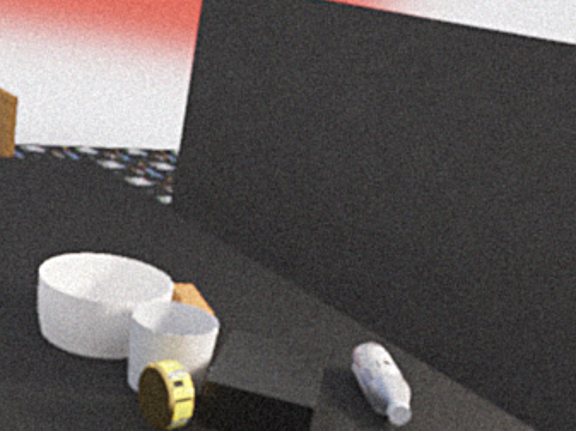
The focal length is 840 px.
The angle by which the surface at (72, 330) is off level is 82°.
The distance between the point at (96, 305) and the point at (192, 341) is 16.5 centimetres.
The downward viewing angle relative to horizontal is 14°.
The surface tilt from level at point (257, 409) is 90°.
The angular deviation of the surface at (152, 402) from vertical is 0°.
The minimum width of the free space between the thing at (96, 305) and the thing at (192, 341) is 1.7 centimetres.
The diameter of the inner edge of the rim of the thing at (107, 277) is 19.9 centimetres.
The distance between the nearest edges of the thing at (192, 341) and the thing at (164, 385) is 1.9 centimetres.
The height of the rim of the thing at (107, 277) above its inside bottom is 9.0 centimetres.
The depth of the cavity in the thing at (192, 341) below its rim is 9.7 centimetres.
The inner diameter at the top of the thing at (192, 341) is 11.6 centimetres.
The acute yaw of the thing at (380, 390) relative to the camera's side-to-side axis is 80°.
